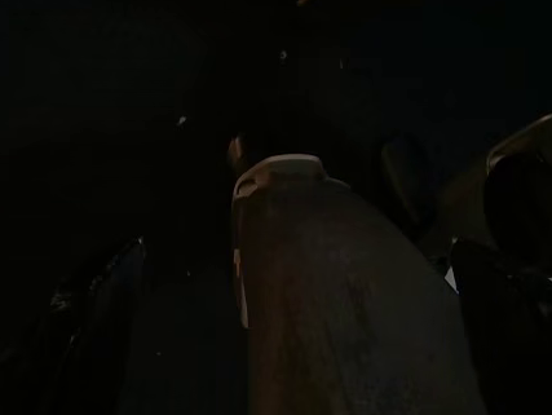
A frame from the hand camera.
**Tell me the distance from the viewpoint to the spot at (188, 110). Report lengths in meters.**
0.547

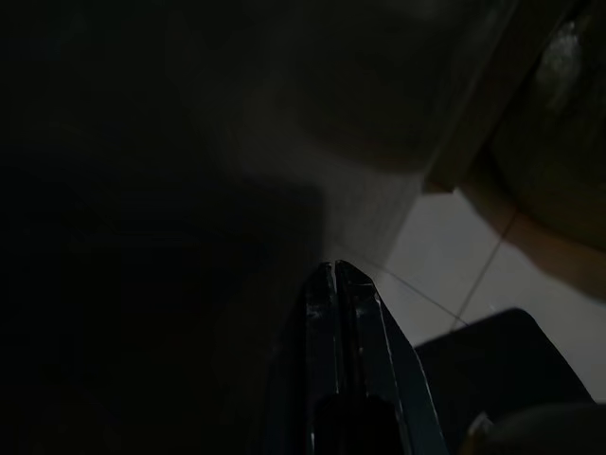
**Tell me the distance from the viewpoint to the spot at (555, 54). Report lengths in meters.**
0.663

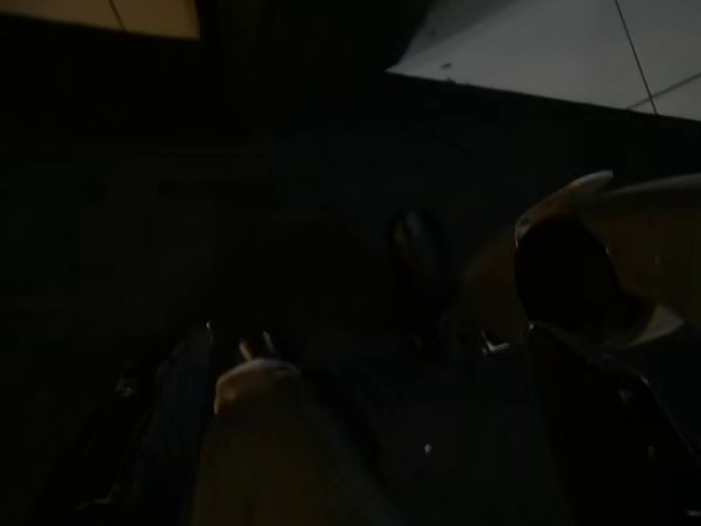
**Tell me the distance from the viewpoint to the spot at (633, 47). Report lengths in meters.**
0.679

